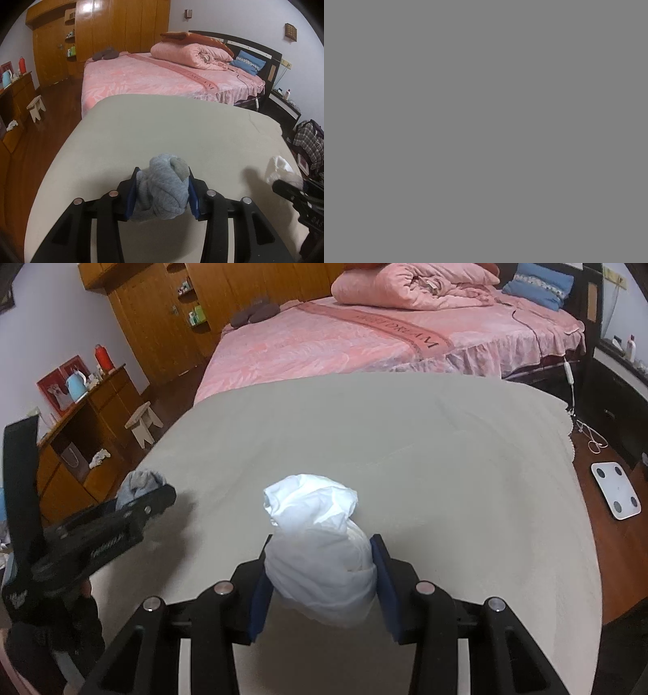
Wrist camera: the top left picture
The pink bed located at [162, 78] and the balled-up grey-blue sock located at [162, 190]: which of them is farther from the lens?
pink bed
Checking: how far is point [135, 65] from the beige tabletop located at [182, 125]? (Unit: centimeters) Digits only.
82.6
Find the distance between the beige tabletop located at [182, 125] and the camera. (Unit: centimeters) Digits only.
23.1
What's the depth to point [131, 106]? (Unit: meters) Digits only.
0.268
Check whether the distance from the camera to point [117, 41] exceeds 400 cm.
Nope.
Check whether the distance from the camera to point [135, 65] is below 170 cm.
Yep.
